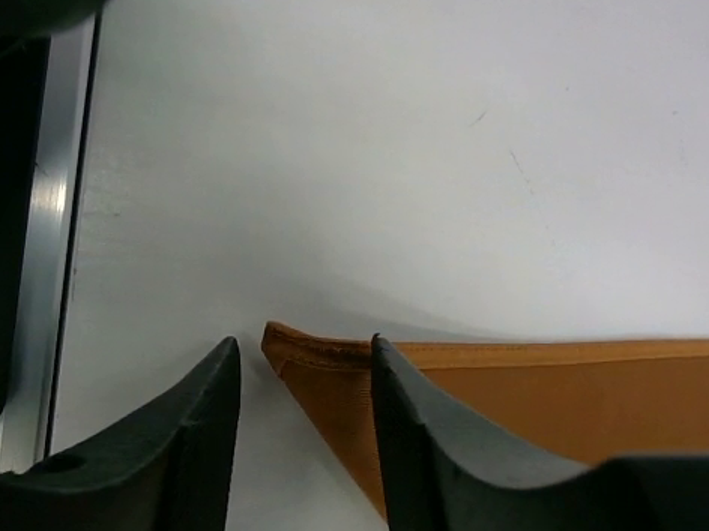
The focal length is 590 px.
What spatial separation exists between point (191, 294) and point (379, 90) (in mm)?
90

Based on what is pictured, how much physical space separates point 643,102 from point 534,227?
4.06 inches

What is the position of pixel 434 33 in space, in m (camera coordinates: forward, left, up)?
(0.206, -0.028, 0.080)

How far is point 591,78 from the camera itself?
0.848 feet

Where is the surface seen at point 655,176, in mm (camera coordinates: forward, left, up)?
(286, -141, 42)

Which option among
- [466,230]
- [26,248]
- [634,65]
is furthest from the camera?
[634,65]

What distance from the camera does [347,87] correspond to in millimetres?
182

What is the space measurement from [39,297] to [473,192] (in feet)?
0.478

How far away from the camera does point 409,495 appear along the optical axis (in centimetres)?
8.9

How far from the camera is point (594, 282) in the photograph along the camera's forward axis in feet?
0.829

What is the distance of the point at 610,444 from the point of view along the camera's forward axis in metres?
0.241

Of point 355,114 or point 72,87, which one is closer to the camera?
point 72,87

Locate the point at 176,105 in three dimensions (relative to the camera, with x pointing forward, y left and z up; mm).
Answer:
(150, 46, 42)

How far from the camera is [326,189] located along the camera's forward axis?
0.176 m

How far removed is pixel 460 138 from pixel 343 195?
56 millimetres

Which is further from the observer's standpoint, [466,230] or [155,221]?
[466,230]

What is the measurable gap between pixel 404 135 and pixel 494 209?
0.047 m

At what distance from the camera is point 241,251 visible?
0.159 metres

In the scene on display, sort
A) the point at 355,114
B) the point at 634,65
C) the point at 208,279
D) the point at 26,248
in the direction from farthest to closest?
the point at 634,65 → the point at 355,114 → the point at 208,279 → the point at 26,248

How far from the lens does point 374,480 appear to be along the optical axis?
0.175 meters

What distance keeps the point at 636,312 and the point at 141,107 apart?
0.744 feet

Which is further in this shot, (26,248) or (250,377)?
(250,377)

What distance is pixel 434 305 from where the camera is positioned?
0.652ft
